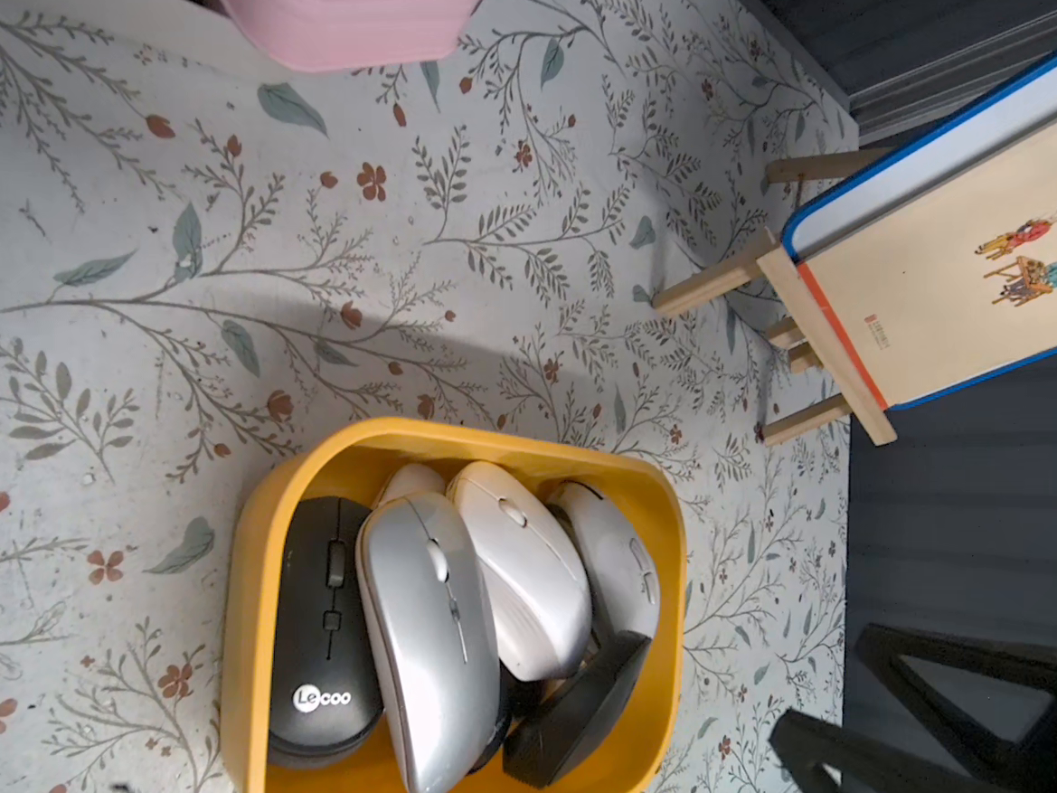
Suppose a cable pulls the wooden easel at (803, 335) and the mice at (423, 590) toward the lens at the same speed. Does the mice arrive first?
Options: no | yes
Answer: yes
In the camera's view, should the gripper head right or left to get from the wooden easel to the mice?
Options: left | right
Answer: left
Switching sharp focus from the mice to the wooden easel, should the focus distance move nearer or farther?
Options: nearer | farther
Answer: farther
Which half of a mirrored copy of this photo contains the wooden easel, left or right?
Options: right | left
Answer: left
